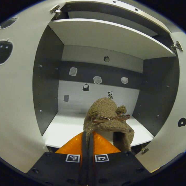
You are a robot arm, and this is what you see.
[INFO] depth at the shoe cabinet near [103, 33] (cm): 22.0
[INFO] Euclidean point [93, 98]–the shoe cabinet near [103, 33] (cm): 36.2
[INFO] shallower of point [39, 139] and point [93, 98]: point [39, 139]
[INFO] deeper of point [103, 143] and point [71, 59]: point [71, 59]
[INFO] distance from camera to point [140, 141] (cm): 24.9
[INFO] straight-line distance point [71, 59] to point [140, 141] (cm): 54.7
